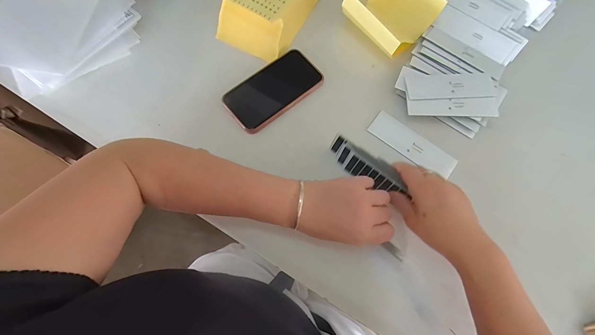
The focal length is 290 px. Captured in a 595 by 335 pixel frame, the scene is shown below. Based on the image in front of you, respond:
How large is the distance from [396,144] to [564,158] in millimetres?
262

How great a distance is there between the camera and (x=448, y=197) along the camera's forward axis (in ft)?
1.066

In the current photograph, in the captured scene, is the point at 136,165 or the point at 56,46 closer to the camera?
the point at 136,165

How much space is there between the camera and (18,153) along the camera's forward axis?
575 mm

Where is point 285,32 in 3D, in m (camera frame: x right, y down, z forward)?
(-0.019, -0.218, 0.465)

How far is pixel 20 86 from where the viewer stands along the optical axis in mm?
431

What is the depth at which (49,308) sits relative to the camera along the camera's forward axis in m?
0.175

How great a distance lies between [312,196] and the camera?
0.322 metres

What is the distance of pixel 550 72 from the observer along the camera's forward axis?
0.599 m

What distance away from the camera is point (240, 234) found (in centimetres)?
38.2

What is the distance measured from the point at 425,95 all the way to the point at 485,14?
0.674 ft

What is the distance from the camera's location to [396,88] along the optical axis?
0.452m

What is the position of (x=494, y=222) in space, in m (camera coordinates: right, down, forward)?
(0.276, 0.077, 0.403)

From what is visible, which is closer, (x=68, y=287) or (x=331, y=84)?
(x=68, y=287)

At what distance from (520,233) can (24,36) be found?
796 millimetres

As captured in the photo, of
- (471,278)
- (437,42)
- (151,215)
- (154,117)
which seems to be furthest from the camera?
(151,215)

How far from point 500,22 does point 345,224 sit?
1.509ft

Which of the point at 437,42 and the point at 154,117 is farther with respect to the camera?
the point at 437,42

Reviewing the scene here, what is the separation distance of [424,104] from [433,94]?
22mm

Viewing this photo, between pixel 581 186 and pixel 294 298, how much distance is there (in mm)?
464

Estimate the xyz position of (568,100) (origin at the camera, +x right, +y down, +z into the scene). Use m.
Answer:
(0.534, -0.132, 0.568)

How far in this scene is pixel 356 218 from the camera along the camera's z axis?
0.317 metres

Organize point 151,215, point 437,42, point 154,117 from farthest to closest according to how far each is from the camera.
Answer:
point 151,215 → point 437,42 → point 154,117
